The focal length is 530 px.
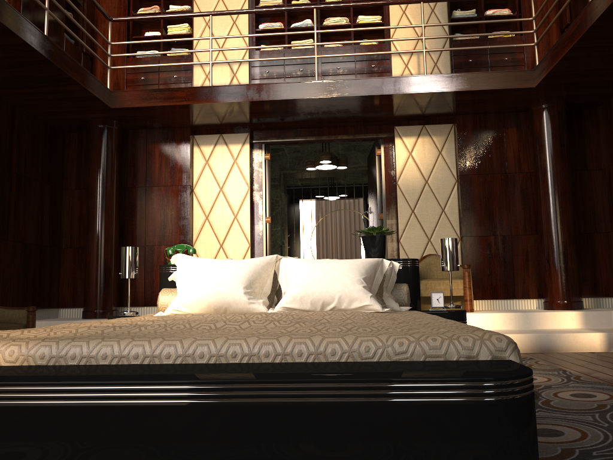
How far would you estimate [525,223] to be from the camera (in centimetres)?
511

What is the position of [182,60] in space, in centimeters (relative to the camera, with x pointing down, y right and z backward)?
(-184, -134, -575)

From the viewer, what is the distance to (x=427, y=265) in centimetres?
509

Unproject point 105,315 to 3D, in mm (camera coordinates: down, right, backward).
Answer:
(804, -1881, -4971)

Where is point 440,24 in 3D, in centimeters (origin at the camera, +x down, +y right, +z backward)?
(-184, 121, -477)

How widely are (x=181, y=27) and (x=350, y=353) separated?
18.4 feet

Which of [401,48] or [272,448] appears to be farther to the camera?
[401,48]

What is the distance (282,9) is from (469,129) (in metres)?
2.13

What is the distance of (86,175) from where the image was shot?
5.51m

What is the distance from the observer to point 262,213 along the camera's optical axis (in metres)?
5.56

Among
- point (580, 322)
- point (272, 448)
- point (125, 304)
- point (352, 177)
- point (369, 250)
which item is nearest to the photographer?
point (272, 448)

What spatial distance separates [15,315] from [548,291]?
4396mm

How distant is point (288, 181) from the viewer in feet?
24.3

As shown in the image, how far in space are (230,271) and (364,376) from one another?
1.55 metres

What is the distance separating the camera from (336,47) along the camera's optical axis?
5.64 m

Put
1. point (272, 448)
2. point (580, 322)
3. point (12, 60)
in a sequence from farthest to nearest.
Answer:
1. point (580, 322)
2. point (12, 60)
3. point (272, 448)

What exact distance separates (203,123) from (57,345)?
4.39 m

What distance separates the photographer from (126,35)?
19.1 ft

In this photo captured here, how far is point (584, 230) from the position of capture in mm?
5059

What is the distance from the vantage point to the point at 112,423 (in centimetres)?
93

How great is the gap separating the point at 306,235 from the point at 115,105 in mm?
3221

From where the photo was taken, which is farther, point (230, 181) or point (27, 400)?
point (230, 181)

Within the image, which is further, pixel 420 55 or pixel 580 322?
pixel 420 55
